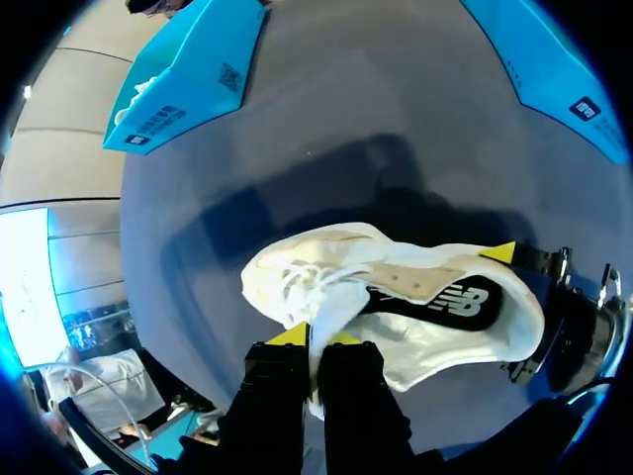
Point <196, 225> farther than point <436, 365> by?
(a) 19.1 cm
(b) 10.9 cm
(a) 19.1 cm
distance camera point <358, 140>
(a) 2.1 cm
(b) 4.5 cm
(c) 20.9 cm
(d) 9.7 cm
(c) 20.9 cm
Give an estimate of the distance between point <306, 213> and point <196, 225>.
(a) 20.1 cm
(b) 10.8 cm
(a) 20.1 cm
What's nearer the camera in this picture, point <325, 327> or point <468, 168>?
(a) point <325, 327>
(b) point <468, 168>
(a) point <325, 327>
